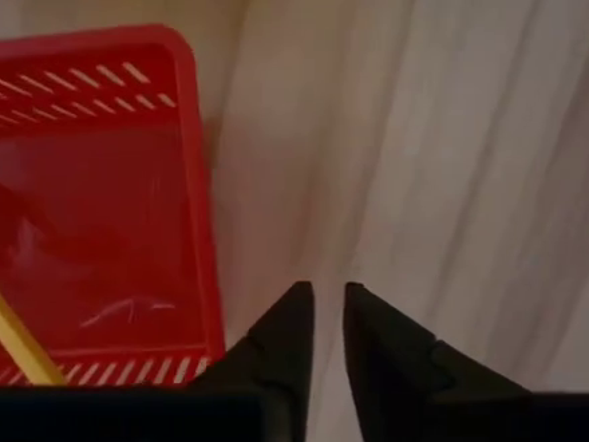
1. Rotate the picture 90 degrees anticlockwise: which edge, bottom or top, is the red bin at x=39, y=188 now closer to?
Bottom.
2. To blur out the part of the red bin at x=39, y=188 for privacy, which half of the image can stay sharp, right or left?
Right.
